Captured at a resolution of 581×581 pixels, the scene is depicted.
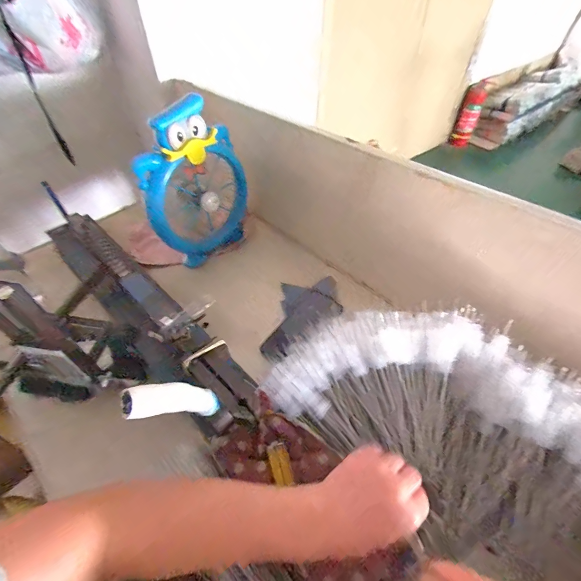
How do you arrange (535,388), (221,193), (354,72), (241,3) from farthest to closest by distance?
(354,72), (241,3), (221,193), (535,388)

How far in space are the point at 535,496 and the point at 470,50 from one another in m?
2.724

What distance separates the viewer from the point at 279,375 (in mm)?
440

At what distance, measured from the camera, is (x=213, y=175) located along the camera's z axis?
692 millimetres

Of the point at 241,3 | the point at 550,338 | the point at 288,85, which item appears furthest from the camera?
the point at 288,85

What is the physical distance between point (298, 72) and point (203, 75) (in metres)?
0.552

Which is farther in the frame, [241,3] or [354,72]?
[354,72]

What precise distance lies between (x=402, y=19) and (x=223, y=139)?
1576 mm

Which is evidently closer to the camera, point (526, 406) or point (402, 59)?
point (526, 406)

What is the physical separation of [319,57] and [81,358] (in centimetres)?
155.3

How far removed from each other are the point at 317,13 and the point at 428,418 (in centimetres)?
155.3

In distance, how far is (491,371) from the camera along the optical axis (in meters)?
0.393

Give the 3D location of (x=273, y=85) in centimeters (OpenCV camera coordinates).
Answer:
(-7.1, -85.7, 136.0)

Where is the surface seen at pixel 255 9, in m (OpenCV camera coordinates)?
(-0.120, -0.959, 1.108)

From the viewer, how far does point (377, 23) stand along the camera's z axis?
1.518 m

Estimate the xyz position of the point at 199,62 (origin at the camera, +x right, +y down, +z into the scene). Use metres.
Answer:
(-0.278, -0.694, 0.989)

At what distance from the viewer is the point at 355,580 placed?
0.340m

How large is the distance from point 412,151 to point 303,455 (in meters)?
2.629

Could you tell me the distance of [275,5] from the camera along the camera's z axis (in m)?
1.166

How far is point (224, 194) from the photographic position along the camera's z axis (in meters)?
0.775

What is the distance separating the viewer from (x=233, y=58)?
44.28 inches

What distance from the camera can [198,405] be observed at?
32.0 centimetres

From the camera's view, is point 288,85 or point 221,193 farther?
point 288,85
